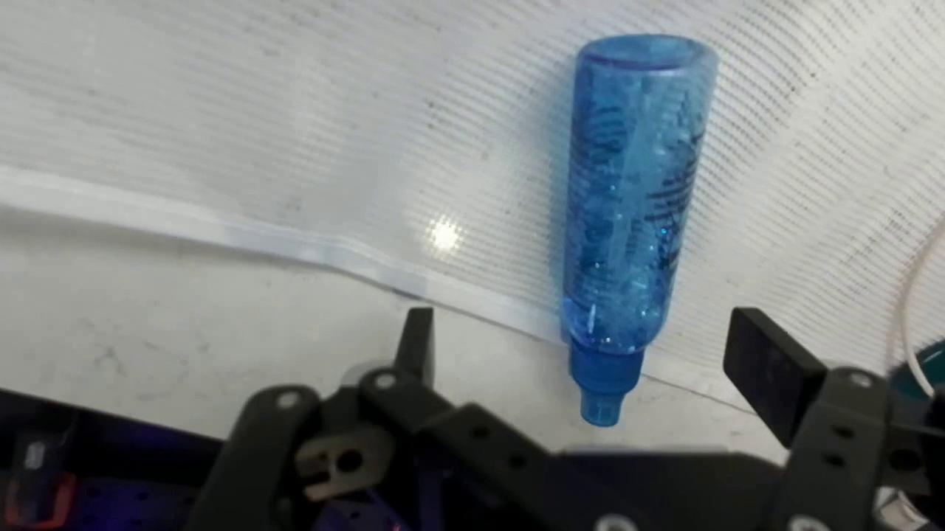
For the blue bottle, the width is 30 mm.
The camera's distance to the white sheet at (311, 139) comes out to 138 mm.
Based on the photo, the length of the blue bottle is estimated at 110 mm.
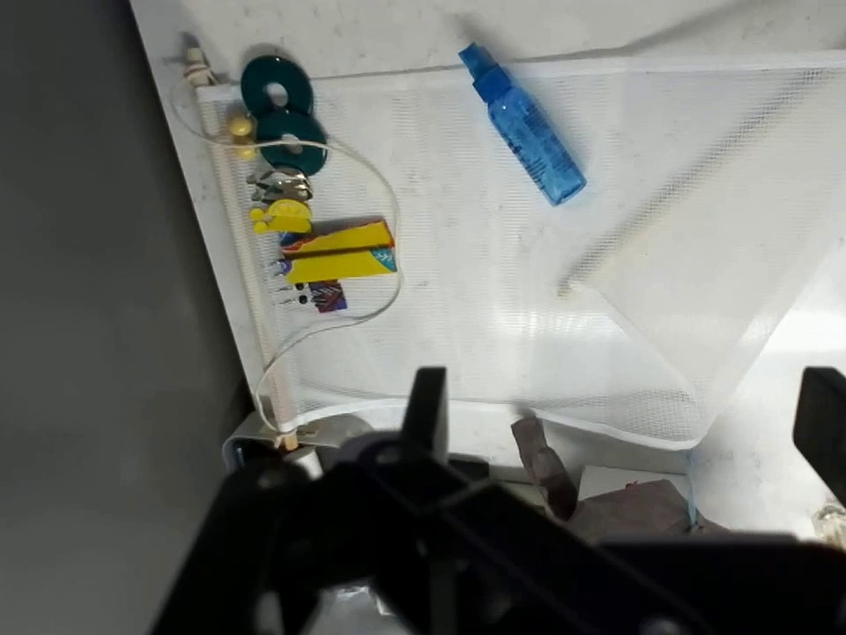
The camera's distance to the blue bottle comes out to 449 mm.
